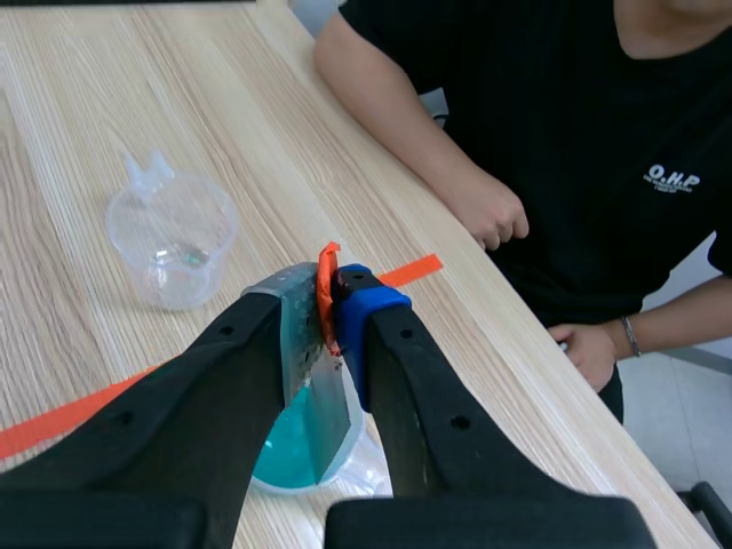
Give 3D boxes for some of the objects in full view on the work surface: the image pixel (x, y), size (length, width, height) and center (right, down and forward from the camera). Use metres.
1. clear plastic cup: [173, 232]; [0.108, 0.092, 0.081]; [-0.161, -0.028, 0.386] m

